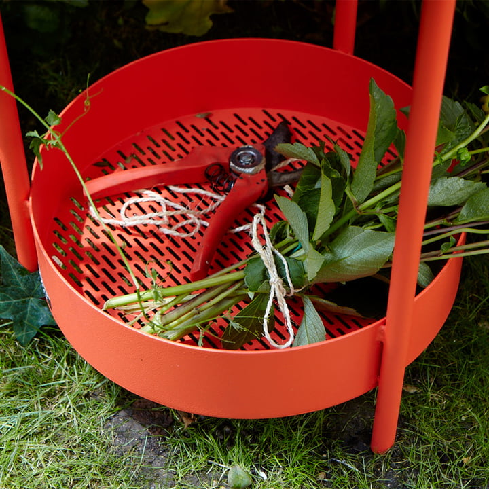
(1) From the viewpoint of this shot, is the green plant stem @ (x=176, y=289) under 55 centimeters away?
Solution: no
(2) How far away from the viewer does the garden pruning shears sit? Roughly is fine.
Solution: 123 centimeters, roughly.
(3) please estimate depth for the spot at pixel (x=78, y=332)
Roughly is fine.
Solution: It's 107 centimeters away.
